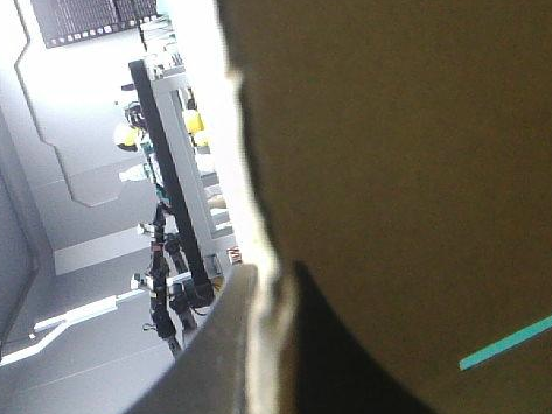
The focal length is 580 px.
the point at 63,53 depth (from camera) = 4315 mm
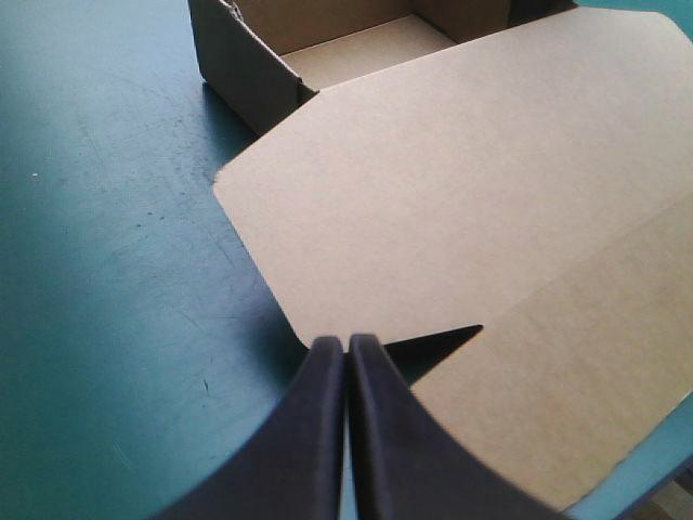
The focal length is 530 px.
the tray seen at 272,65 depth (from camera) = 396 mm
